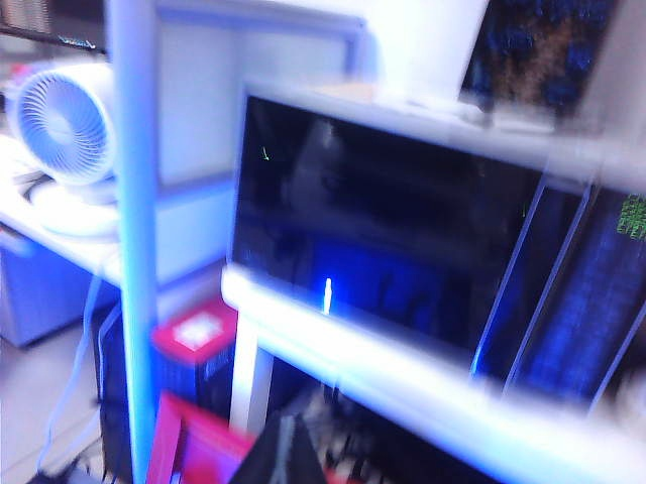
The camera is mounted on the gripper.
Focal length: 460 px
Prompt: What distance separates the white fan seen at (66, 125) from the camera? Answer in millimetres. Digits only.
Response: 781

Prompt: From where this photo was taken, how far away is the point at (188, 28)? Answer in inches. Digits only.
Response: 25.4

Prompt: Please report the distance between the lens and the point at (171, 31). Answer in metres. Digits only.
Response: 0.622

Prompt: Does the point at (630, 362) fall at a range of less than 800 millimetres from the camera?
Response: yes

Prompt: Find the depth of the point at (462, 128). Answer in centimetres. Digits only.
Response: 48.5

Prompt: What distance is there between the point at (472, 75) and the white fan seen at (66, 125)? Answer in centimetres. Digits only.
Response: 73.2

